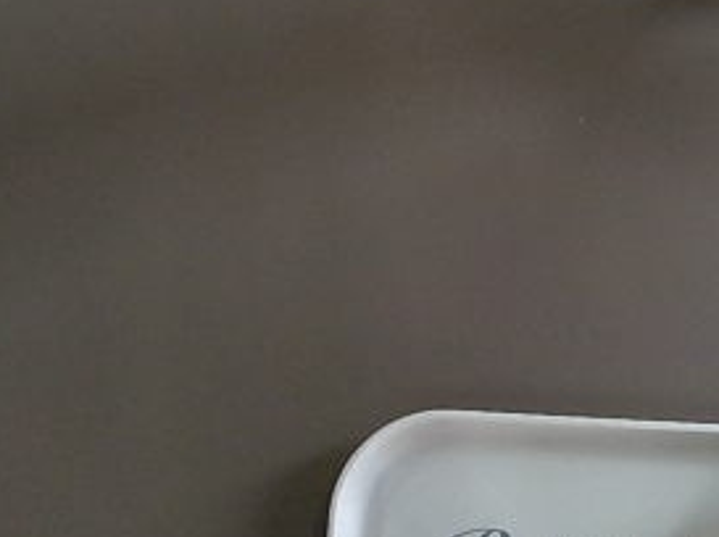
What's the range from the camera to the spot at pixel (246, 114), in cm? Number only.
42.1
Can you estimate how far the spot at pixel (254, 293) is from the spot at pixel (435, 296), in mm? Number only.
60
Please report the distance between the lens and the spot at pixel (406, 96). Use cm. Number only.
41.6
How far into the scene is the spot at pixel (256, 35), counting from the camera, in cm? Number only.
42.7
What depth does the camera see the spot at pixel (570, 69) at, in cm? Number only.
41.1
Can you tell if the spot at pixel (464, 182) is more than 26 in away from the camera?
No.
